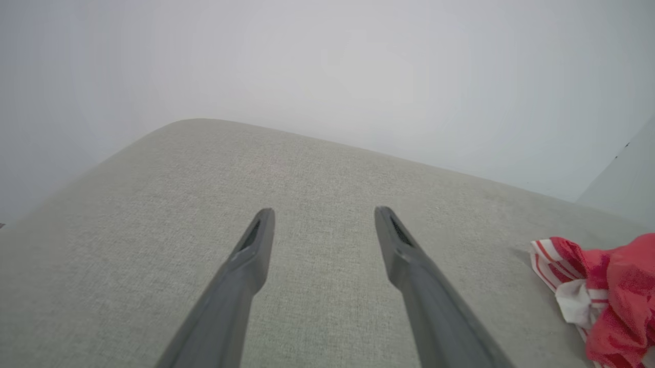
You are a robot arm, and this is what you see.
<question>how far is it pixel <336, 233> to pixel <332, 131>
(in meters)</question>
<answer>0.389</answer>
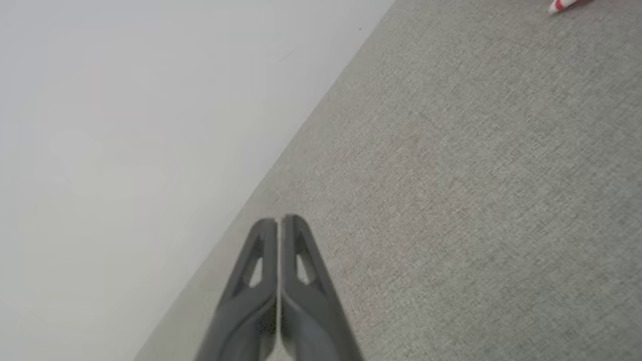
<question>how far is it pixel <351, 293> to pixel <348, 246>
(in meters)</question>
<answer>0.032</answer>
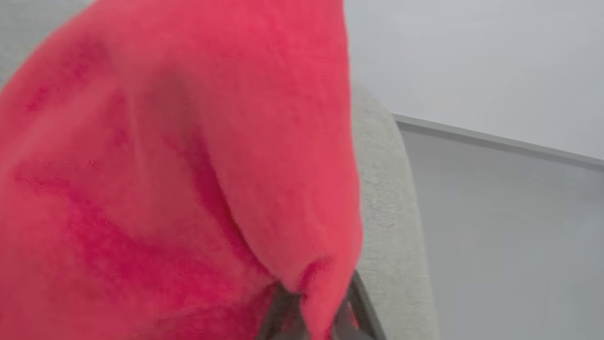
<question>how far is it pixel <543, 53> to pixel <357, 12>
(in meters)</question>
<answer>0.325</answer>
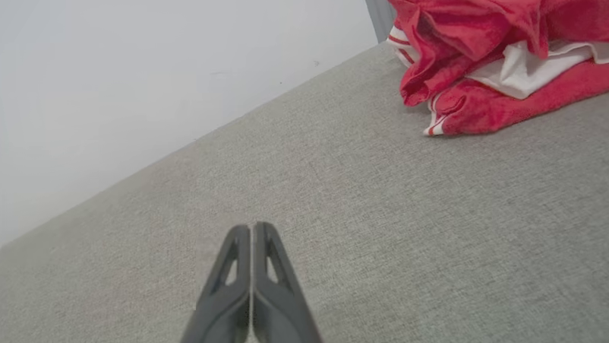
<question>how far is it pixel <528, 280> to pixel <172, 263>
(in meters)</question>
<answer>0.219</answer>
